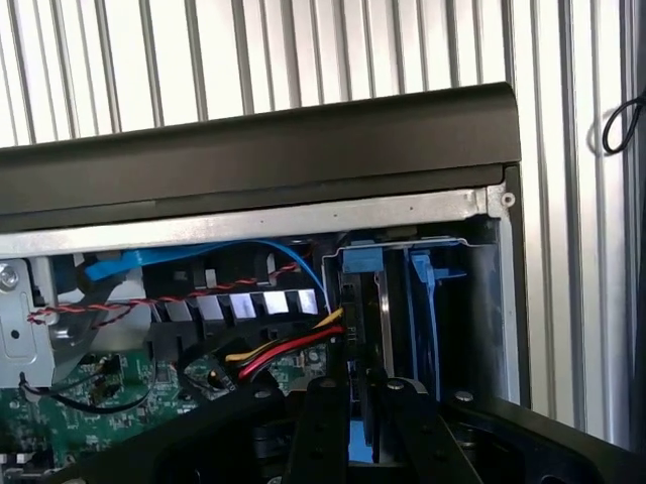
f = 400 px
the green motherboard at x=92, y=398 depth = 13.3 inches
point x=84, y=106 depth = 13.6 inches
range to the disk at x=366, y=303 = 6.7 inches
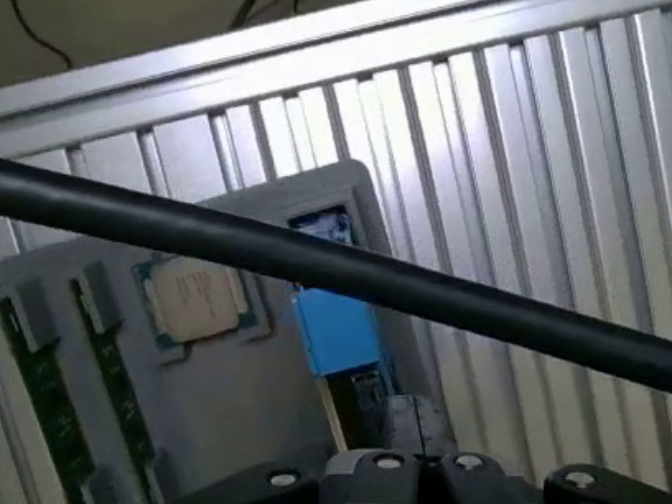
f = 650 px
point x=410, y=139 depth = 13.4 inches
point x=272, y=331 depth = 13.8 inches
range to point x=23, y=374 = 13.0 inches
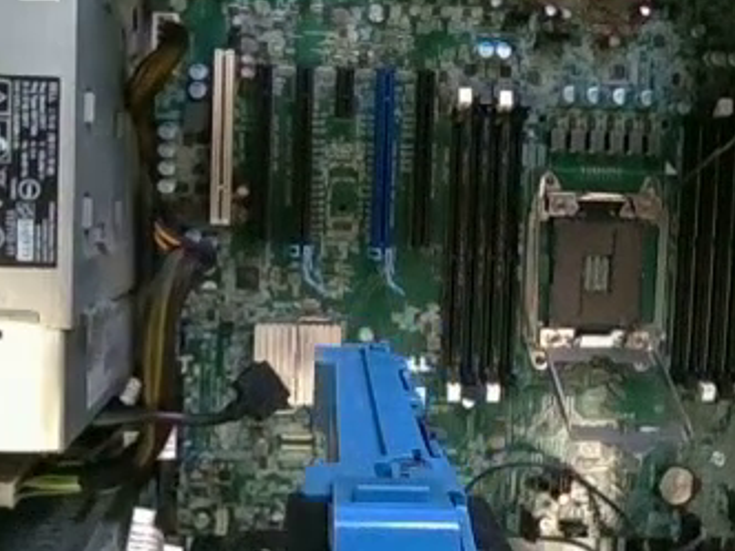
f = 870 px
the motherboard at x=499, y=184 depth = 18.0 inches
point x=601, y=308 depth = 18.5 inches
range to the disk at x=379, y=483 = 5.1 inches
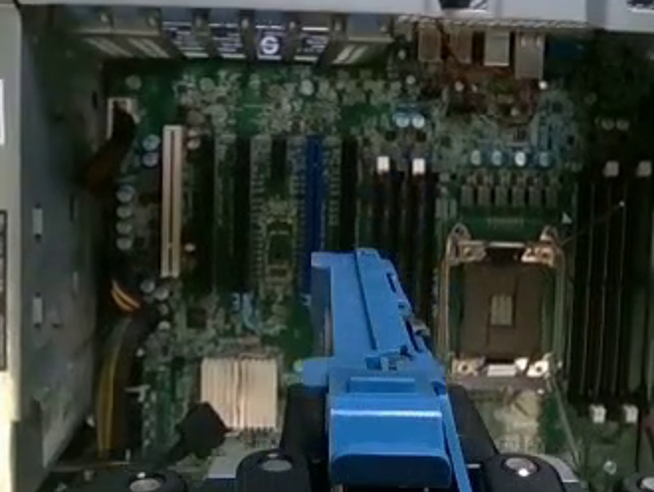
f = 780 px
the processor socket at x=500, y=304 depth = 18.8 inches
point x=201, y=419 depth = 16.5 inches
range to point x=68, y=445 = 15.4 inches
